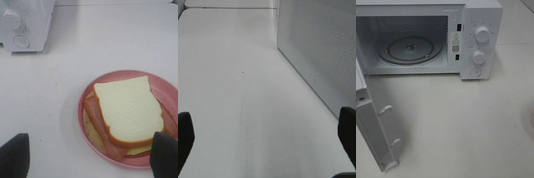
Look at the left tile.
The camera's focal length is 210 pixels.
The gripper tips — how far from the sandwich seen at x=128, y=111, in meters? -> About 0.250 meters from the sandwich seen at x=128, y=111.
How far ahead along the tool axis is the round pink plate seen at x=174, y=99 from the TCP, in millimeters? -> About 282 millimeters along the axis.
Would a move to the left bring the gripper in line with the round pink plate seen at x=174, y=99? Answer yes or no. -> No
